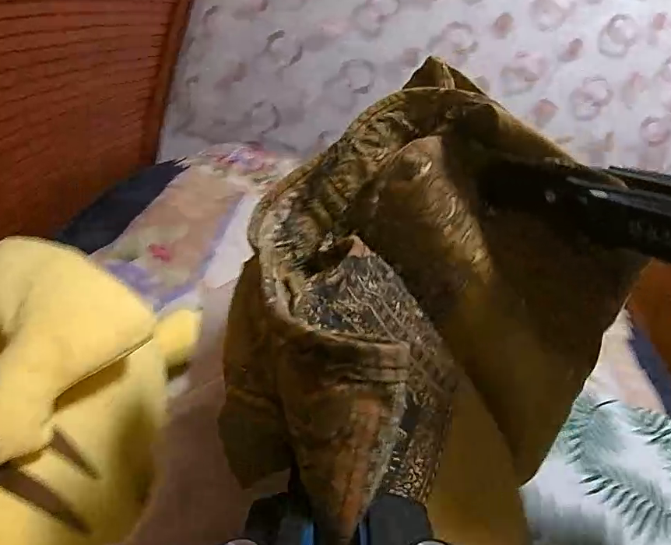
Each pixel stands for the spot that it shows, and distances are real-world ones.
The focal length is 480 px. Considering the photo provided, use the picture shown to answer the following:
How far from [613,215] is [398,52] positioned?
5.973 ft

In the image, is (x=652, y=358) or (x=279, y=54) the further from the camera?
(x=279, y=54)

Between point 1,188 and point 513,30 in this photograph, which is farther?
point 513,30

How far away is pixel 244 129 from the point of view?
1.97 metres

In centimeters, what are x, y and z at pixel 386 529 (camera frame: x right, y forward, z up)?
(1.0, 8.2, -4.8)

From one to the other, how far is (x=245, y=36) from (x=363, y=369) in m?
2.00

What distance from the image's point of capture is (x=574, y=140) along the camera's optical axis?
1.83 metres

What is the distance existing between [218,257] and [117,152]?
1.201 feet

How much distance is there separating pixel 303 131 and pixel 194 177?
1.03 metres

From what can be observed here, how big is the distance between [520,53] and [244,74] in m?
1.12

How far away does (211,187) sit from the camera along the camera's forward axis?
998 mm

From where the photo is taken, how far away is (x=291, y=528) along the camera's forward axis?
0.267 ft

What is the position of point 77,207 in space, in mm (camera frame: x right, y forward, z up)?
(-480, 807, 136)

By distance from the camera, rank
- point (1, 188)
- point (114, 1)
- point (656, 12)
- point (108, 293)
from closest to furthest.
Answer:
point (108, 293) < point (1, 188) < point (114, 1) < point (656, 12)

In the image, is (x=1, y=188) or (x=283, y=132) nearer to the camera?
(x=1, y=188)

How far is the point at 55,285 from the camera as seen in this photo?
1.009 feet

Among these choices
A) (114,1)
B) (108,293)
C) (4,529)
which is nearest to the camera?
(4,529)

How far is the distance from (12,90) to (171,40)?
1.648 ft

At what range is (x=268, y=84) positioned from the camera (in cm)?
187.7

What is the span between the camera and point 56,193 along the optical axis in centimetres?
72.4

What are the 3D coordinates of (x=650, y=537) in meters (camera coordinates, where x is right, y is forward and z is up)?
(0.226, 0.248, -0.178)

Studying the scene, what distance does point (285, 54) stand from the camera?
181.8 cm

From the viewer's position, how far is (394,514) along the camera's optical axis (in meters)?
0.09
